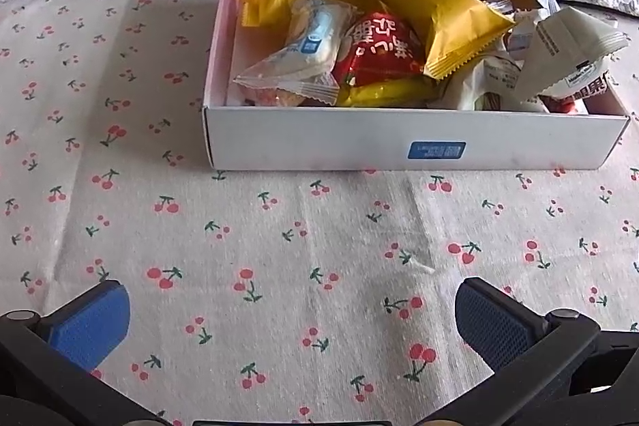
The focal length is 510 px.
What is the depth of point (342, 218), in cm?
27.0
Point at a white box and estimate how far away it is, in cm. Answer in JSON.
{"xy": [245, 137], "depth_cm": 26.8}
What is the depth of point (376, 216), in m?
0.269
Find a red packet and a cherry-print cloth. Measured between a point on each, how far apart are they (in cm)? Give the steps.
Red packet: at (382, 48), depth ≈ 27.5 cm
Cherry-print cloth: at (37, 162), depth ≈ 29.0 cm
Gap across the image ≈ 21.8 cm
Depth gap = 29.0 − 27.5 = 1.5 cm
Total distance = √(gap across the image² + depth gap²) = √(21.8² + 1.5²) = 21.9 cm
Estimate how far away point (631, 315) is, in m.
0.221
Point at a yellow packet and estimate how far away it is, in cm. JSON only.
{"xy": [454, 23], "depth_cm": 26.7}
